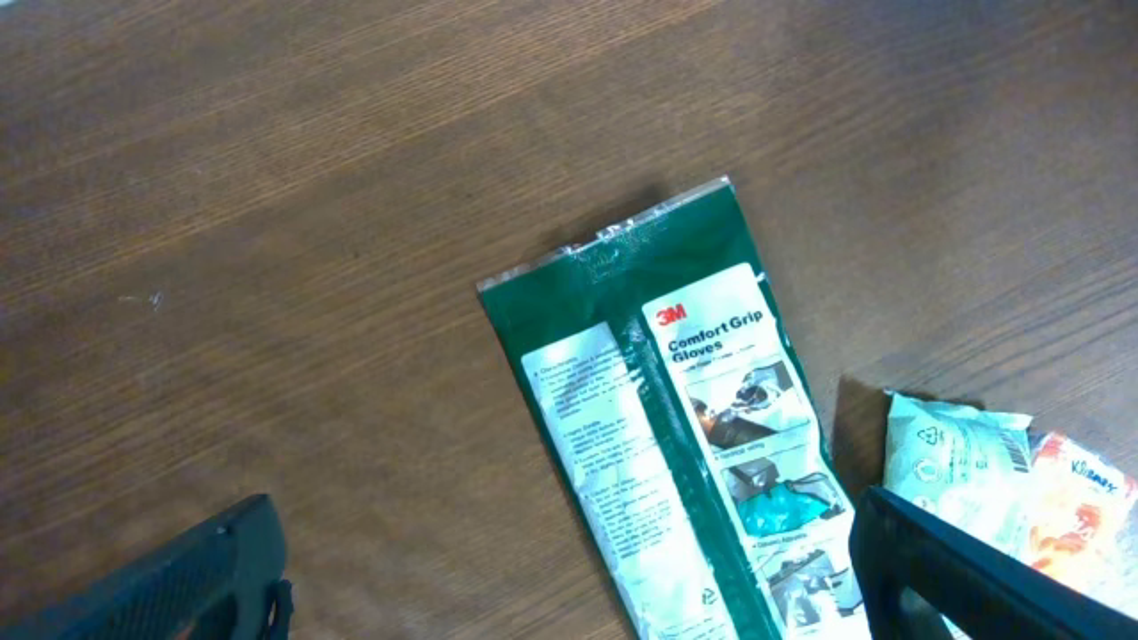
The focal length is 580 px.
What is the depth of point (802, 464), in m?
0.297
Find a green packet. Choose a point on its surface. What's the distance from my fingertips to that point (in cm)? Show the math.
Where the fingertips would meet: pixel (565, 524), depth ≈ 9.5 cm
Green packet: pixel (637, 326), depth ≈ 30.3 cm
Forward = object depth − fingertip depth = 30.3 − 9.5 = 20.8 cm
Right of the fingertips ≈ 3.6 cm
Down from the fingertips ≈ -3.1 cm
Total distance = √(forward² + right² + down²) = √(20.8² + 3.6² + (-3.1)²) = 21.3 cm
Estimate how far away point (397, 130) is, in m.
0.313
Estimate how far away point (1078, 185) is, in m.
0.343
